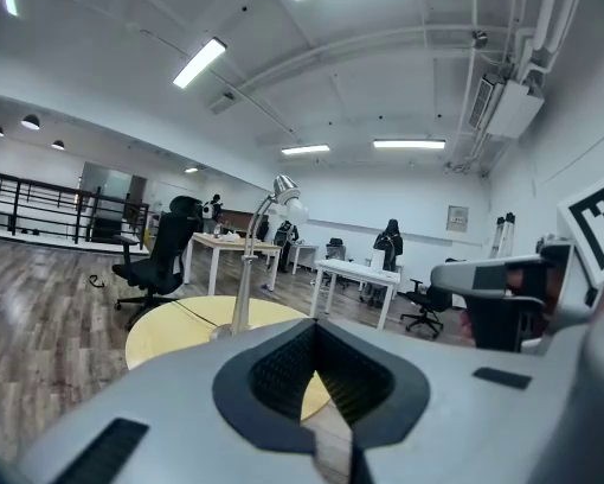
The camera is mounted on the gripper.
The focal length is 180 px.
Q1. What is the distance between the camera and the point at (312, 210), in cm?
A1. It's 509.6 cm away.

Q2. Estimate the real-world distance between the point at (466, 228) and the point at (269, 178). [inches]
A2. About 215.1 in.

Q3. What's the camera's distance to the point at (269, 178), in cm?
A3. 538.4 cm or so.

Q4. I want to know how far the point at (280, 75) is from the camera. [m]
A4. It's about 2.352 m away.

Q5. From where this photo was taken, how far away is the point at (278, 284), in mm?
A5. It's 3422 mm away.

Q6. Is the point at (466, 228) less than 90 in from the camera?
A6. nope

